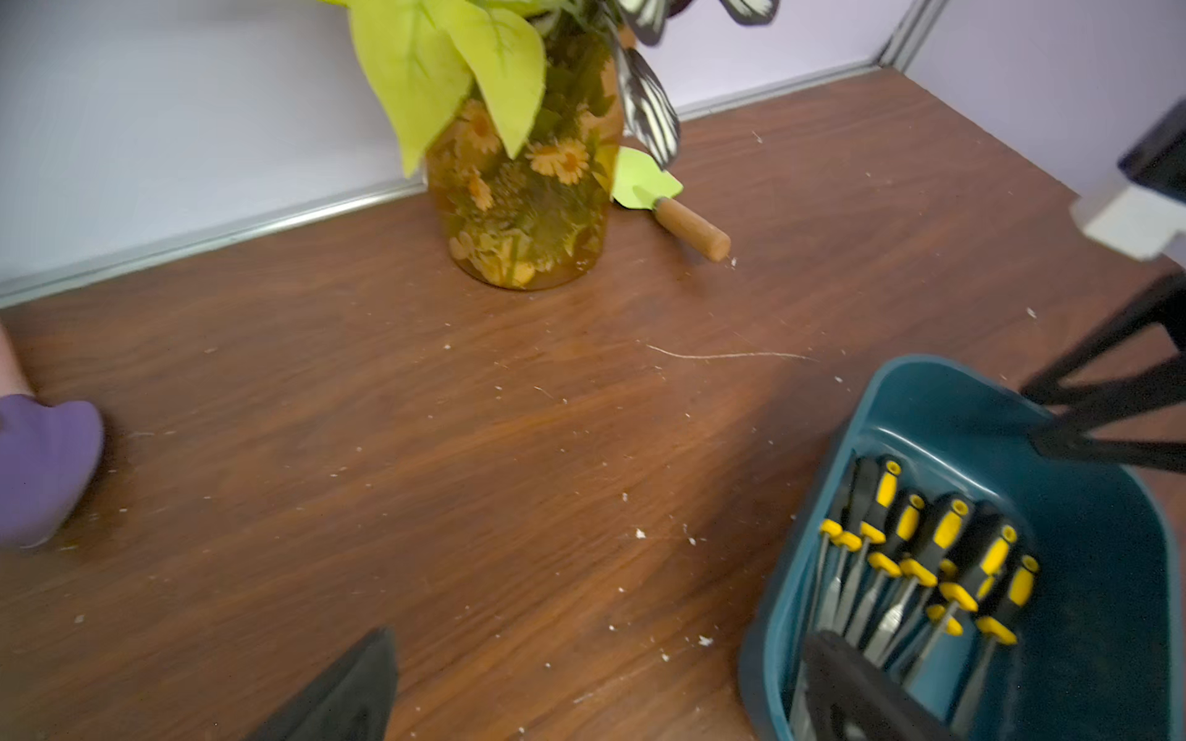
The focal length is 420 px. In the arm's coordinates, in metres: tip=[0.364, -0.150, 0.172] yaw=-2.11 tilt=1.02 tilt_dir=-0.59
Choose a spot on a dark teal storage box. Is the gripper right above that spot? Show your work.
Dark teal storage box: at (1047, 683)
Spot straight below the gripper: (571, 659)
Offset right in the picture ≈ 0.260 m
Offset up in the picture ≈ -0.012 m
Picture right, in the arm's axes = (cos(yaw), sin(yaw)) = (cos(-2.11), sin(-2.11)) = (-0.513, -0.858)
Picture up, in the arm's axes = (-sin(yaw), cos(yaw)) = (0.858, -0.513)
Move = offset right × picture right + offset up × picture up = 0.260 × (-0.513, -0.858) + (-0.012) × (0.858, -0.513) = (-0.144, -0.217) m
Target = tip + move = (0.364, -0.150) + (-0.144, -0.217) = (0.220, -0.367) m
Distance to move = √((-0.144)² + (-0.217)²) = 0.260 m
Lined up (within 0.02 m)? 0.260 ≥ 0.02, so no
